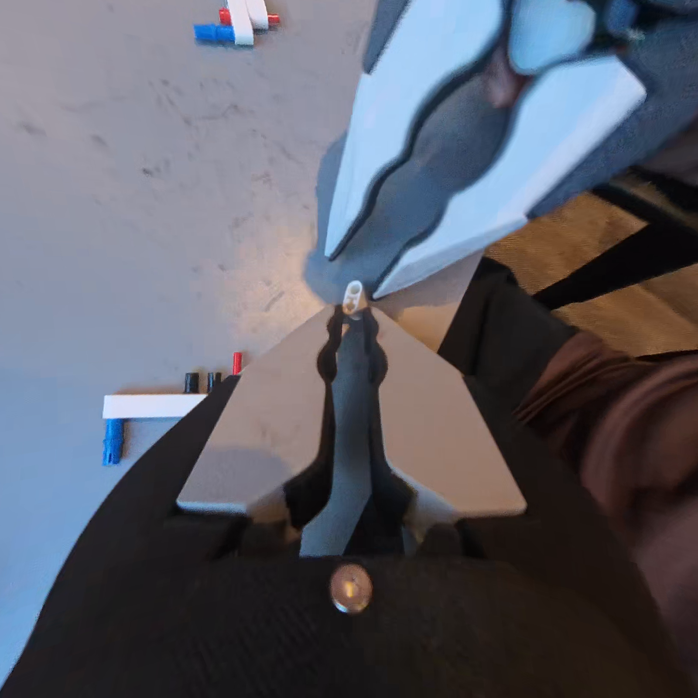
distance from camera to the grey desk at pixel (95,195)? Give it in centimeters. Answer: 13.6 cm
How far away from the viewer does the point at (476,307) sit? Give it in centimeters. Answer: 27.1 cm
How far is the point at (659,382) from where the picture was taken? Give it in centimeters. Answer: 22.2 cm
